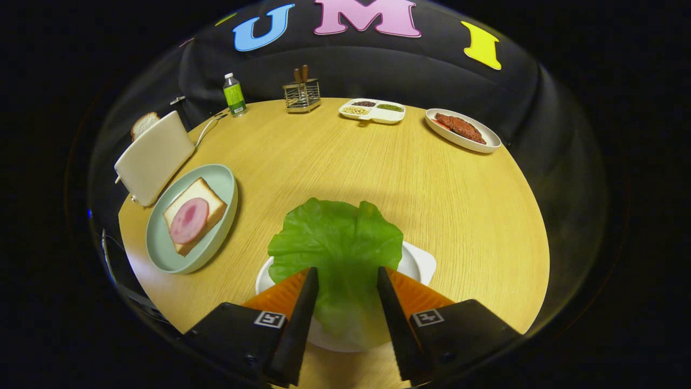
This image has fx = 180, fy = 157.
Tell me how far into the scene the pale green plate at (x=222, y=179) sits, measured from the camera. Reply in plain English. The camera depth at the pale green plate at (x=222, y=179) is 221 mm.
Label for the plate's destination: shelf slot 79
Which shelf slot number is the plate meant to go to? Slot 79
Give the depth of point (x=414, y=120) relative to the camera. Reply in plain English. Measured from the camera, point (x=414, y=120) is 373 mm away.
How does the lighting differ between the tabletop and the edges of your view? The tabletop is well lit; the edges are very dark.
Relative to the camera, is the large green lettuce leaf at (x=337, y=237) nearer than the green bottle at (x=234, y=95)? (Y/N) Y
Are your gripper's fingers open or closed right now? Partly open, around the lettuce.
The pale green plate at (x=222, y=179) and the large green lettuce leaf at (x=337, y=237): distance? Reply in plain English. Straight-line distance, the pale green plate at (x=222, y=179) to the large green lettuce leaf at (x=337, y=237): 214 mm.
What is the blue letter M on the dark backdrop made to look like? The letter M is pink, not blue.
